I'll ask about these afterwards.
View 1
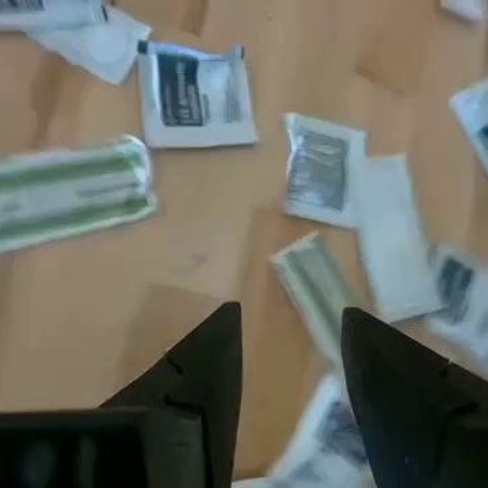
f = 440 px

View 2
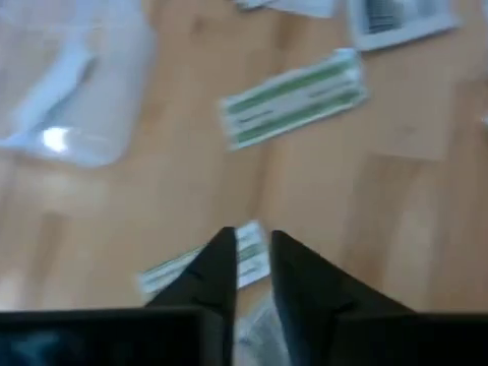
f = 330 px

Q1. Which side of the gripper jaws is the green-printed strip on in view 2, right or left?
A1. right

